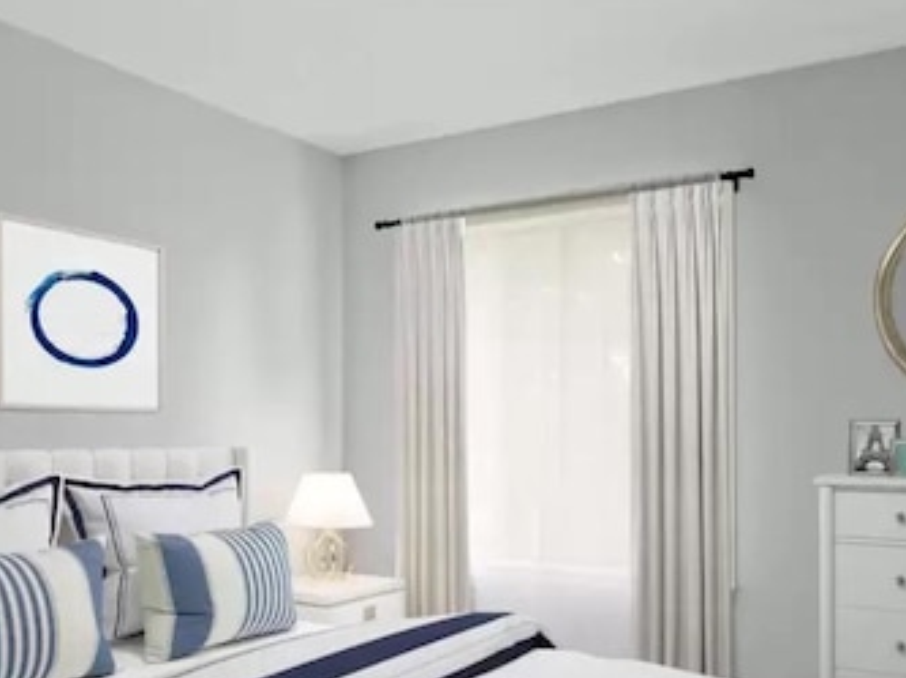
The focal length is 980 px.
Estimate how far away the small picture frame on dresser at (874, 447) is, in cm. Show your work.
Edges: (874, 420), (874, 474)
Real size ≈ 19.2 cm
Apparent size = 474 - 420 = 54 px
Distance from the camera = focal length × real size / apparent size = 980 × 19.2 / 54 = 348.4 cm
